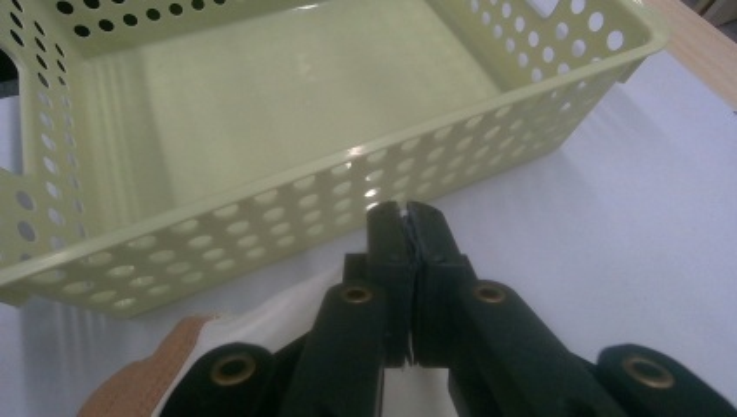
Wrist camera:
Q: Which is closest to the camera between the perforated yellow-green basket near (259, 226) and the spot at (501, 198)?
A: perforated yellow-green basket near (259, 226)
Q: How far does the camera sit from the spot at (475, 134)? Give it in cm. Leave out the unit.
A: 16.9
Q: Give me the depth of the spot at (331, 256). Give it in cm. Leave out the unit.
A: 20.3
Q: Which object, the spot at (562, 190) or the spot at (644, 317), has more distance to the camera?
A: spot at (562, 190)
Q: Which of the spot at (713, 308) and the spot at (708, 125) is the camera farther from?
A: spot at (708, 125)
